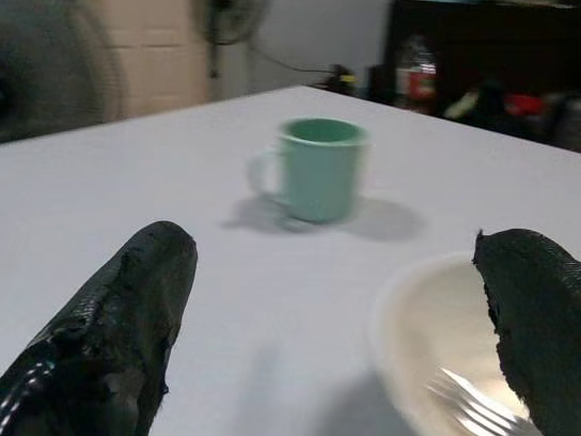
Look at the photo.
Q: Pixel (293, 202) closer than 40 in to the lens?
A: Yes.
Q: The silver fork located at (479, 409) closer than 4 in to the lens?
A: No.
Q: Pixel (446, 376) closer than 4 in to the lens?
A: No.
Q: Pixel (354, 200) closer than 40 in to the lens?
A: Yes.
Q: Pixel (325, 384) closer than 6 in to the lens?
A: No.
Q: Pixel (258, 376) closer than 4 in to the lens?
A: No.
